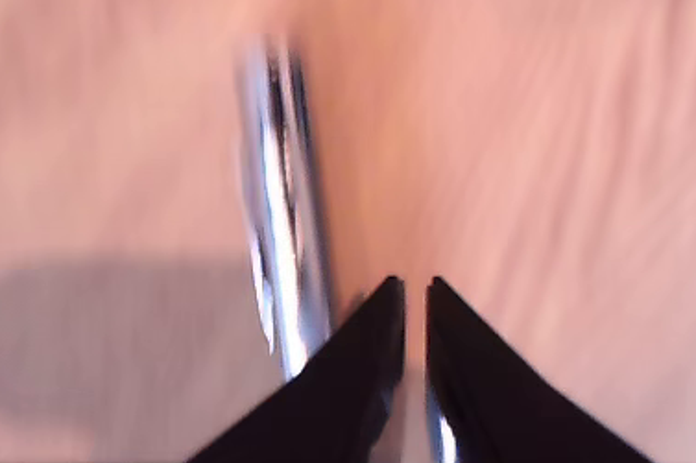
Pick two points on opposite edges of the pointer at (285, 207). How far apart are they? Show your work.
Physical size ≈ 1.9 cm
Opposite edges: (247, 212), (322, 204)
Size in pixels = √((322 − 247)² + (212 − 204)²) = 75 px
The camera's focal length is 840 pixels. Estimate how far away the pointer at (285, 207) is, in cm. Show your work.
Depth = focal length × physical size ÷ size in pixels = 840 × 1.9 ÷ 75 = 21.3 cm
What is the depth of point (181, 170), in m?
0.199
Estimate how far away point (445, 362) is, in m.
0.101
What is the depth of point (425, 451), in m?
0.232
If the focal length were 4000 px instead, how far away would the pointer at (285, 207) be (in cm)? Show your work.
Depth = focal length × physical size ÷ size in pixels = 4000 × 1.9 ÷ 75 = 101.3 cm
